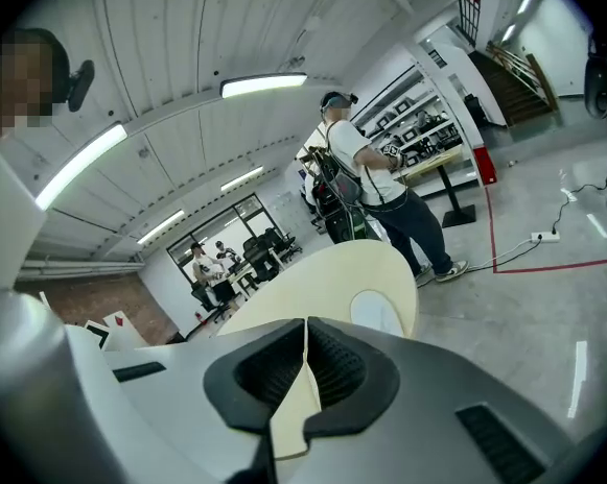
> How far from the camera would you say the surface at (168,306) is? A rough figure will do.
396 cm
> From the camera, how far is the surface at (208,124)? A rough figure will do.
191 cm
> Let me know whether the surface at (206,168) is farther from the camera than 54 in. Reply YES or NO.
YES
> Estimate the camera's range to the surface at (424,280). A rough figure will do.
119 cm
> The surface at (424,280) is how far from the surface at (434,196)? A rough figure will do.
214 cm
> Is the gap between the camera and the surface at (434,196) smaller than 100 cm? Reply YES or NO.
NO
